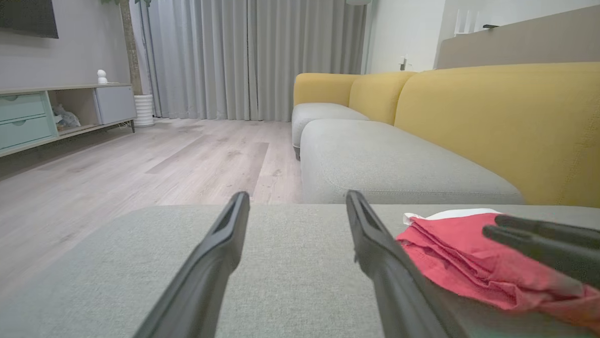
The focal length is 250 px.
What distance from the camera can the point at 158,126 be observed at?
2882 mm

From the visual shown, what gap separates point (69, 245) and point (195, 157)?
1.089 meters

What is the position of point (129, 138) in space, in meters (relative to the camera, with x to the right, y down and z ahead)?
(-1.625, -0.290, 2.311)

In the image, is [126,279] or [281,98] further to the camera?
[281,98]

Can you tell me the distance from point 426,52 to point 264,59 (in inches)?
87.05

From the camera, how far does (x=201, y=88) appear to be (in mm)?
3461

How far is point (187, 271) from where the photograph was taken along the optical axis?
2.59 inches

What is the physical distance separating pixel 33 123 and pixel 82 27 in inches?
51.71

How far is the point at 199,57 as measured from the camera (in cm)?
334.5

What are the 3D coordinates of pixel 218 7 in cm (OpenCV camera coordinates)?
(-104.0, -206.4, 318.5)

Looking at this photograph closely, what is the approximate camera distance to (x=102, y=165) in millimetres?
1625

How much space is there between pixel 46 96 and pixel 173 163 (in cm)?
92.7

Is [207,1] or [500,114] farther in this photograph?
[207,1]

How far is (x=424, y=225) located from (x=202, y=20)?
12.525 feet

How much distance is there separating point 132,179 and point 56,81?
1414mm

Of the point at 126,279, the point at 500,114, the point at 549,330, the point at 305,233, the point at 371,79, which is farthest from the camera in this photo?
the point at 371,79

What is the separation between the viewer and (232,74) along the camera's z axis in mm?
3436

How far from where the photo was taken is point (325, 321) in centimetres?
21.5

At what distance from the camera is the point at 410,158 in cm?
76.6

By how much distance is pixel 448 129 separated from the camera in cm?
107.2

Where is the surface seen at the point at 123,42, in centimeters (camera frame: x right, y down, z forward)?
(-204.5, -147.2, 281.9)

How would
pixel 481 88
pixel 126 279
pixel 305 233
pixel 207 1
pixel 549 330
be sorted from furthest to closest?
pixel 207 1, pixel 481 88, pixel 305 233, pixel 126 279, pixel 549 330

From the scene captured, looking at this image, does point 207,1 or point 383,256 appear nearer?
point 383,256
